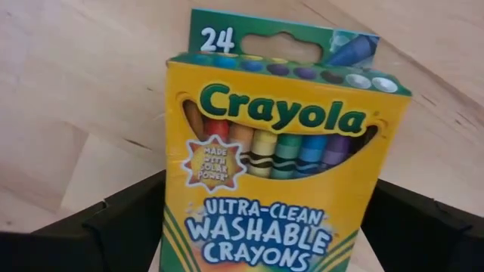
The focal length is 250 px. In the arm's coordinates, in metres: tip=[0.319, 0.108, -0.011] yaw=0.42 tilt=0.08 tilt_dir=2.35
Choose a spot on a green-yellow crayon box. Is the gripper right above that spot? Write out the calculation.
Green-yellow crayon box: pixel (280, 151)
Where the gripper would land: (264, 178)
Gap right in the image ≈ 0.003 m
Gap up in the image ≈ 0.023 m
Image right, in the arm's axes = (cos(yaw), sin(yaw)) = (cos(0.42), sin(0.42)) = (0.913, 0.408)
Image up, in the arm's axes = (-sin(yaw), cos(yaw)) = (-0.408, 0.913)
Move = gap right × image right + gap up × image up = 0.003 × (0.913, 0.408) + 0.023 × (-0.408, 0.913) = (-0.007, 0.022) m
New position = tip + move = (0.319, 0.108) + (-0.007, 0.022) = (0.312, 0.130) m
Length of the move = √((-0.007)² + 0.022²) = 0.023 m
Lined up (within 0.02 m)? 0.023 ≥ 0.02, so no
